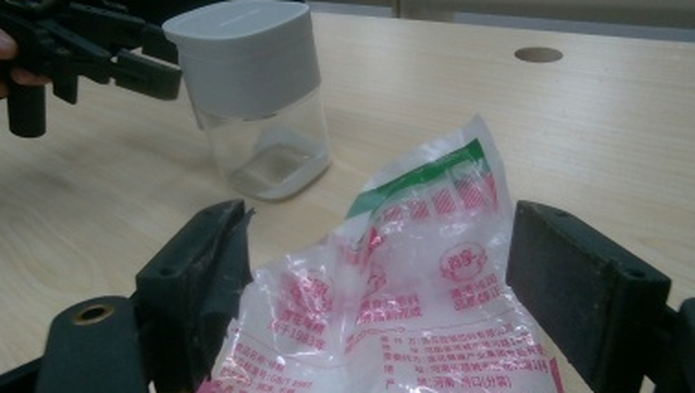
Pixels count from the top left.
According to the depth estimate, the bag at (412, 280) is 173 millimeters from the camera.
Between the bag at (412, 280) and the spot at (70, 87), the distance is 257 millimeters.
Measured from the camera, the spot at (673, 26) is 1239 millimeters away.
